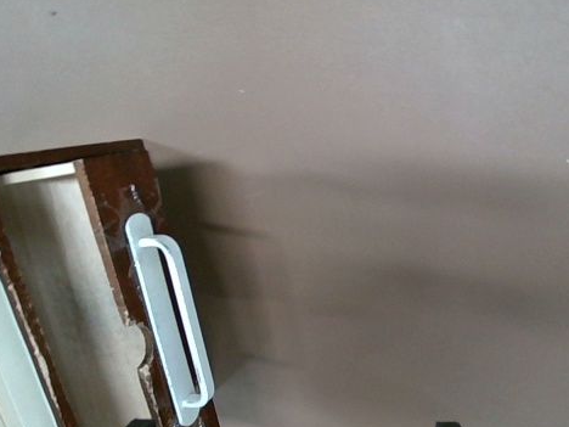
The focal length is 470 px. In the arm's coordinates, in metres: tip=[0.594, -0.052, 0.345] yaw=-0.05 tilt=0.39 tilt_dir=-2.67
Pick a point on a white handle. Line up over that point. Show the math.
White handle: pixel (144, 243)
Spot straight below the gripper: (429, 191)
Error right in the picture ≈ -0.222 m
Error up in the picture ≈ -0.027 m
Picture right, in the arm's axes = (cos(yaw), sin(yaw)) = (cos(-0.05), sin(-0.05)) = (0.999, -0.050)
Picture up, in the arm's axes = (-sin(yaw), cos(yaw)) = (0.050, 0.999)
Move = error right · picture right + error up · picture up = -0.222 · (0.999, -0.050) + (-0.027) · (0.050, 0.999) = (-0.223, -0.016) m
New position = tip + move = (0.594, -0.052) + (-0.223, -0.016) = (0.371, -0.068) m
Length of the move = √((-0.223)² + (-0.016)²) = 0.224 m
Lined up before the move (within 0.02 m)? 0.224 ≥ 0.02, so no
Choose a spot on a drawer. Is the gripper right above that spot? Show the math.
Drawer: pixel (89, 265)
Spot straight below the gripper: (429, 191)
Error right in the picture ≈ -0.328 m
Error up in the picture ≈ -0.074 m
Picture right, in the arm's axes = (cos(yaw), sin(yaw)) = (cos(-0.05), sin(-0.05)) = (0.999, -0.050)
Picture up, in the arm's axes = (-sin(yaw), cos(yaw)) = (0.050, 0.999)
Move = error right · picture right + error up · picture up = -0.328 · (0.999, -0.050) + (-0.074) · (0.050, 0.999) = (-0.331, -0.058) m
New position = tip + move = (0.594, -0.052) + (-0.331, -0.058) = (0.263, -0.110) m
Length of the move = √((-0.331)² + (-0.058)²) = 0.336 m
Lined up (within 0.02 m)? 0.336 ≥ 0.02, so no
